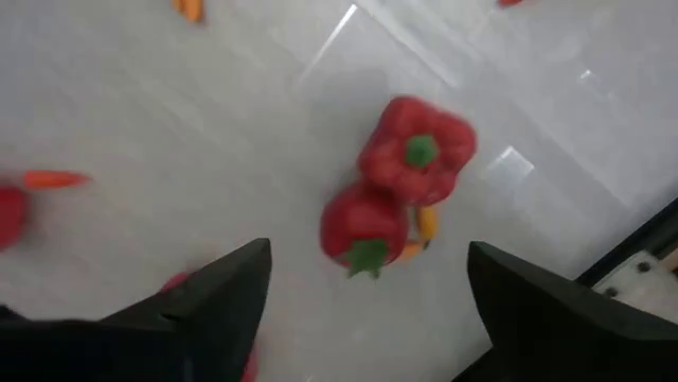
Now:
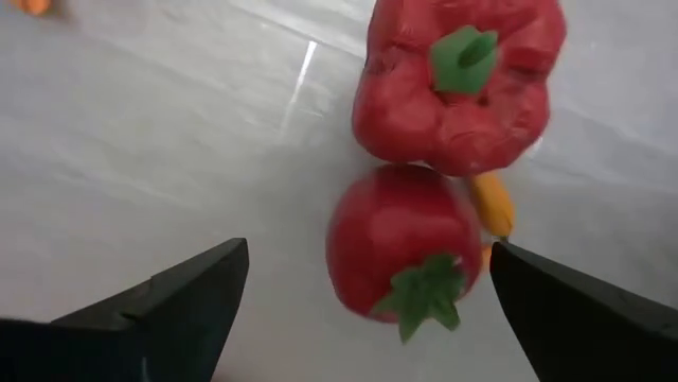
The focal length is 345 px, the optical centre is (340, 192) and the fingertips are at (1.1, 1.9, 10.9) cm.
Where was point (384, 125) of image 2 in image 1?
[373, 169]
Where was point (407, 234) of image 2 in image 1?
[367, 223]
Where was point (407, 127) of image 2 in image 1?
[384, 174]
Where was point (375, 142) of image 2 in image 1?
[367, 175]
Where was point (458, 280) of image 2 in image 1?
[387, 255]
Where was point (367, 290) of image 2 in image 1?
[338, 244]
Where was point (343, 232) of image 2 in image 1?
[333, 211]
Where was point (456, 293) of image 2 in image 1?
[383, 261]
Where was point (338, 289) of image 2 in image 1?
[323, 240]
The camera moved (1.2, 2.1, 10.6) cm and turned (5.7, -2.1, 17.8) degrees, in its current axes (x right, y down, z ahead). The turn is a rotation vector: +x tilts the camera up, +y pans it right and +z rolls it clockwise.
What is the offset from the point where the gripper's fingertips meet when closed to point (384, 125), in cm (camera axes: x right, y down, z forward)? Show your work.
In image 1: (373, 169)
Lens distortion: small
Without the rotation = (373, 169) rotated by (-5.7, 2.1, -17.8) degrees = (382, 192)
Disparity in y = 192 - 125 = 67 px
Pixels from centre = 192 - 192 = 0 px
Depth = (focal length · move down - pixels from centre · move ahead) / disparity = (345 · 2.1 - 0 · 10.6) / 67 = (724.5 - 0) / 67 = 724.5 / 67 = 10.8 cm
Right of the camera = (x - centre x) · depth / focal length = (384 - 340) · 10.8 / 345 = 1.4 cm
Down from the camera = (y - centre y) · depth / focal length = (125 - 192) · 10.8 / 345 = -2.1 cm
From the fingertips = (right, down, depth) - fingertips = (1.4, -2.1, 10.8) - (1.1, 1.9, 10.9) = (0.3, -4.0, -0.1) cm
Between the fingers? no
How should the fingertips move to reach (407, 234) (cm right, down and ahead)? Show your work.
In image 1: (367, 223)
Lens distortion: small
Without the rotation = (367, 223) rotated by (-5.7, 2.1, -17.8) degrees = (394, 246)
Disparity in x = 394 - 407 = -13 px
Pixels from centre = 394 - 340 = 54 px
Depth = (focal length · move right - pixels from centre · move ahead) / disparity = (345 · 1.2 - 54 · 10.6) / (-13) = (414 - 572.4) / (-13) = -158.4 / (-13) = 12.2 cm
Right of the camera = (x - centre x) · depth / focal length = (407 - 340) · 12.2 / 345 = 2.4 cm
Down from the camera = (y - centre y) · depth / focal length = (234 - 192) · 12.2 / 345 = 1.5 cm
From the fingertips = (right, down, depth) - fingertips = (2.4, 1.5, 12.2) - (1.1, 1.9, 10.9) = (1.3, -0.4, 1.3) cm
Between the fingers? maybe
